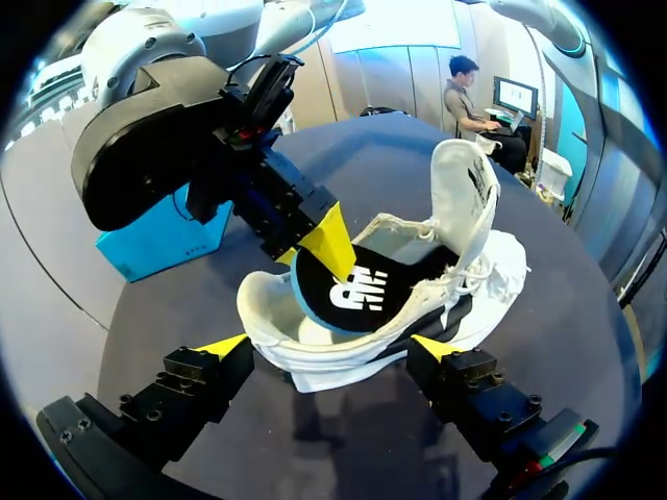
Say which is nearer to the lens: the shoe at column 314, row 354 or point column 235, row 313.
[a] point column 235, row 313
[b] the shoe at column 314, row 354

b

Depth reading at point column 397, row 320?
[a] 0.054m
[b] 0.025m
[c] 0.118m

c

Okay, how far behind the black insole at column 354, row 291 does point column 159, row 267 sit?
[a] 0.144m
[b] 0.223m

b

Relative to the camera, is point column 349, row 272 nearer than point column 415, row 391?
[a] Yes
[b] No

a

